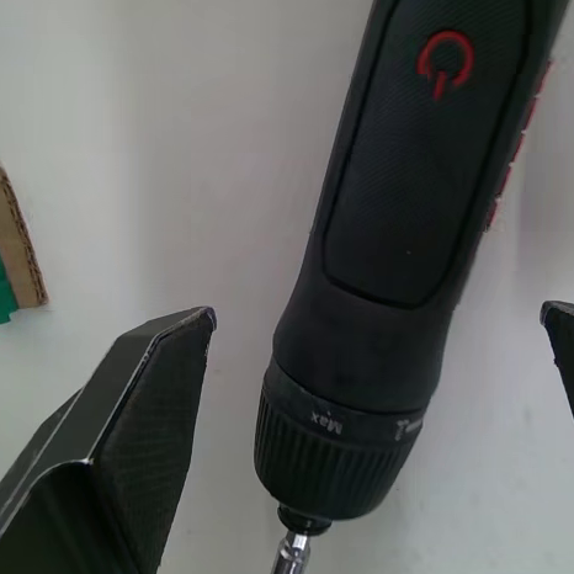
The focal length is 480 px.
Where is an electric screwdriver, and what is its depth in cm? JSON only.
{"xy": [451, 68], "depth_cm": 9.1}
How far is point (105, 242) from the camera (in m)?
0.175
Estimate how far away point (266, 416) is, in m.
0.120
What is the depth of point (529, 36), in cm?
8.8
